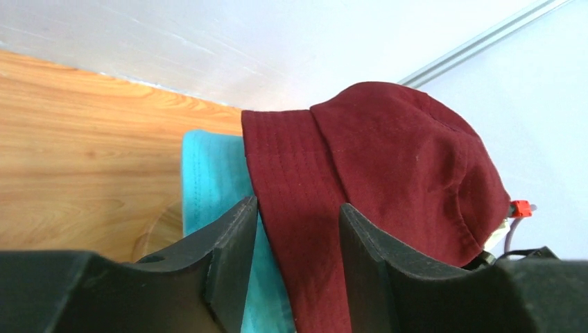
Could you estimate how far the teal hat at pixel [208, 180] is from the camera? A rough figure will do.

16 centimeters

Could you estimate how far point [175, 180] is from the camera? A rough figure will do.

34 centimeters

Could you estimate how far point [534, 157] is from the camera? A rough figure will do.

63 centimeters

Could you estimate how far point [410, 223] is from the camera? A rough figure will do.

16 centimeters

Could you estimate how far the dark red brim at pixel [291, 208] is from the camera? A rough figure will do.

15 centimeters

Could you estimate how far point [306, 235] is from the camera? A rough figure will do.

14 centimeters

